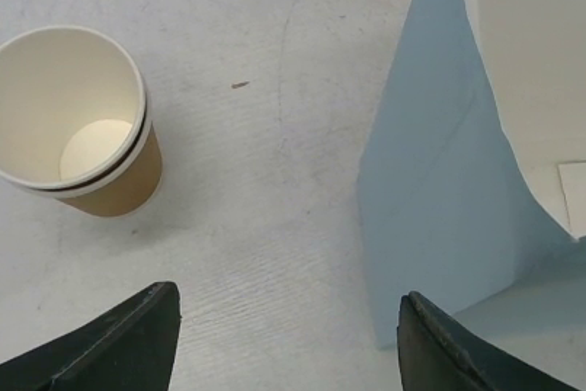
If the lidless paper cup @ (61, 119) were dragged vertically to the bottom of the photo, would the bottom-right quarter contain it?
No.

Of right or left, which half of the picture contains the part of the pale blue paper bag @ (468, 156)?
Right.

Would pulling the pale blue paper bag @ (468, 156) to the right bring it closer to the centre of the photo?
No.

